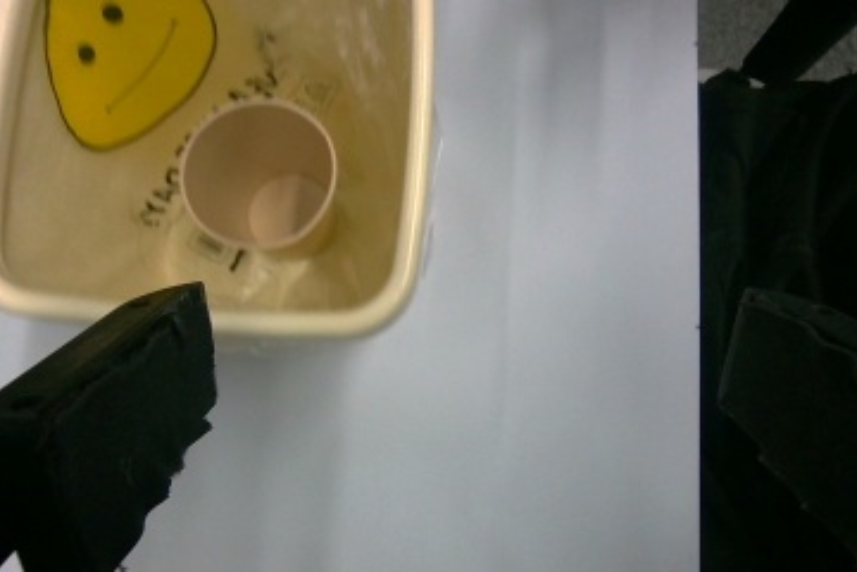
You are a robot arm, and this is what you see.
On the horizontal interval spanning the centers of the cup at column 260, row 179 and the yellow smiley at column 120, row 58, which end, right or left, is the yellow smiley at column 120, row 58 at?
left
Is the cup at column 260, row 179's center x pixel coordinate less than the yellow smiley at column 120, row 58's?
no
